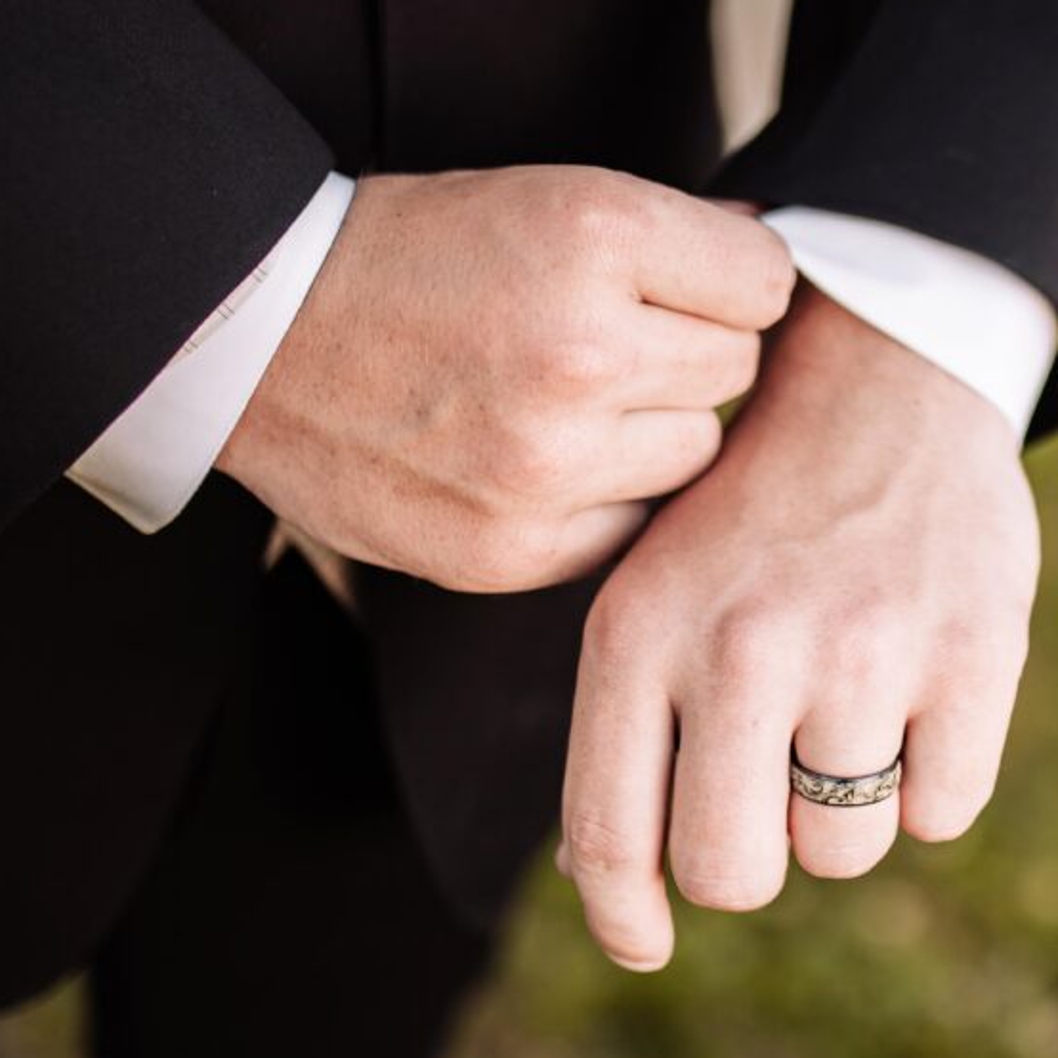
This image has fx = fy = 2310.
I'd like the distance from the camera to the white dress shirt cuff at x=209, y=377.
[A] 44.1 centimeters
[B] 68.3 centimeters
Answer:
[A] 44.1 centimeters
